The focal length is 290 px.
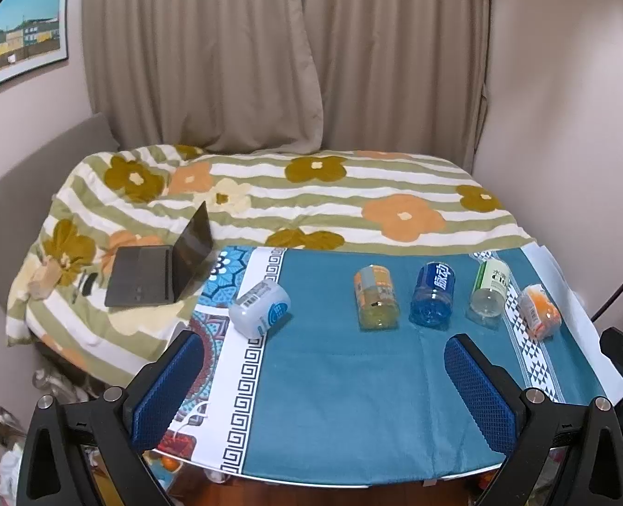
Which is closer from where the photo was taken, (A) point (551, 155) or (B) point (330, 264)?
(B) point (330, 264)

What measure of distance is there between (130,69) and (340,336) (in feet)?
5.390

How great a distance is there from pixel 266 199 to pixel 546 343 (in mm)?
977

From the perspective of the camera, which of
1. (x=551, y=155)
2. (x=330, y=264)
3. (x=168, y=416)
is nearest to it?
(x=168, y=416)

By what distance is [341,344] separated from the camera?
0.390 m

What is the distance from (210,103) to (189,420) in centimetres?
150.8

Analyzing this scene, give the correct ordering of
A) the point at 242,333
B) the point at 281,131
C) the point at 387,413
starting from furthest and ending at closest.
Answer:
the point at 281,131, the point at 242,333, the point at 387,413

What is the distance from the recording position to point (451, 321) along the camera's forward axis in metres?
0.408

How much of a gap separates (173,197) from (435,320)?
1102 millimetres

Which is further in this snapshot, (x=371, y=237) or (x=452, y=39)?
(x=452, y=39)

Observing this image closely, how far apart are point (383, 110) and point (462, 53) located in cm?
57.9

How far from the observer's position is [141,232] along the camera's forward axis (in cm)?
91.9

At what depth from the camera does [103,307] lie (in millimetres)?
646

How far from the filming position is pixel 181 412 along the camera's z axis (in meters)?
0.303

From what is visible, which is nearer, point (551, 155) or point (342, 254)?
point (342, 254)

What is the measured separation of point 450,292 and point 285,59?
1255 mm

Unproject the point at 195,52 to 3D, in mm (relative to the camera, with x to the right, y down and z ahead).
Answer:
(-600, -1008, 1087)

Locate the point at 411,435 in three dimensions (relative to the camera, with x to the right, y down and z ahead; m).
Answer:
(0.118, 0.222, 0.279)

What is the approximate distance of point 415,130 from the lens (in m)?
1.410

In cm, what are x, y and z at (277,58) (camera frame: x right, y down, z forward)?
(-17.3, -91.2, 110.5)

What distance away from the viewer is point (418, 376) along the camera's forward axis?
34.3cm

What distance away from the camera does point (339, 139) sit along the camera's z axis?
1468 mm

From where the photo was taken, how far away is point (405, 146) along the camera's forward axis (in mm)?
1475
